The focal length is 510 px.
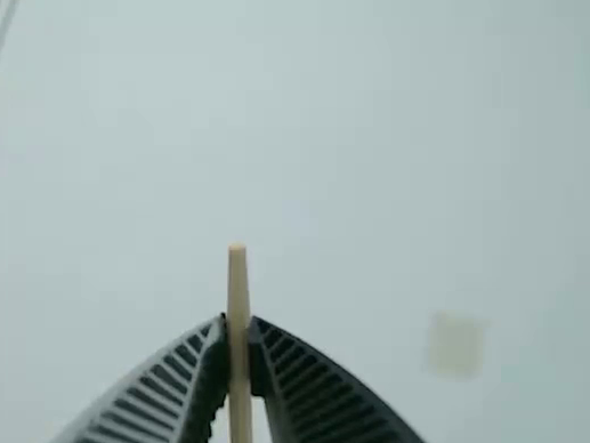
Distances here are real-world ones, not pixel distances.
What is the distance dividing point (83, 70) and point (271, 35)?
8.04 inches

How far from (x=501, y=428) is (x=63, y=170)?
503 mm

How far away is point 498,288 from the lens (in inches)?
21.17

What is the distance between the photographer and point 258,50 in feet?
1.884

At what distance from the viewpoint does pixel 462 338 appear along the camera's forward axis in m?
0.521

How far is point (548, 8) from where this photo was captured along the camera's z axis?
2.081ft

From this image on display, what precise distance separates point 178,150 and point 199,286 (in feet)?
0.469

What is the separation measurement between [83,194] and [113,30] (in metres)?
0.186

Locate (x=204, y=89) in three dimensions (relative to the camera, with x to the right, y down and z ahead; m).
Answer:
(-0.096, -0.141, 0.554)

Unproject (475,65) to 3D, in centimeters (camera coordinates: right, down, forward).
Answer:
(20.5, -17.7, 60.1)

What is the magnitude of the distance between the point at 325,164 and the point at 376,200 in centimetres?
6.5

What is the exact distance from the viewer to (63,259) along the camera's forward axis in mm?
492

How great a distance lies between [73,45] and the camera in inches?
21.58

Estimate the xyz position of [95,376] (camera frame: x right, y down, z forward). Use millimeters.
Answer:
(-185, 143, 470)

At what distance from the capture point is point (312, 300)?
1.683 feet

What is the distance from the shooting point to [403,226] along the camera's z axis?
54.2 centimetres

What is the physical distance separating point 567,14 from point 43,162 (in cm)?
62.0

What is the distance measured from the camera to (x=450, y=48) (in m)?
0.604
